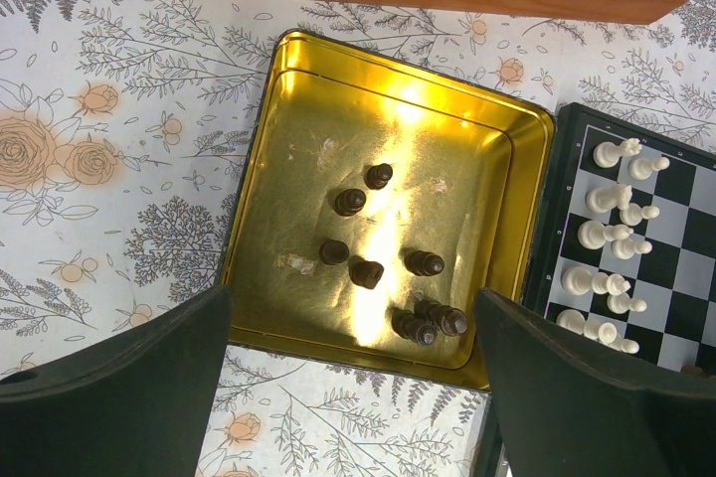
Operator: In the approach direction, what's the distance between the fingertips and the chessboard near (705, 278)?
Robot: 0.099 m
Operator: For the next grasp on the chessboard near (705, 278), shift left or shift right?
Robot: right
Operator: Where is the small dark brown pawn near (381, 173) left-right relative to the gripper fingers, and how far?
Robot: 0.015 m to the right
Operator: How distant is the gold tin near (360, 111) from the gripper fingertips?
Robot: 0.167 m
Operator: How much more must the gripper move forward for its fingers to be level with the small dark brown pawn near (381, 173)?
Robot: 0.126 m
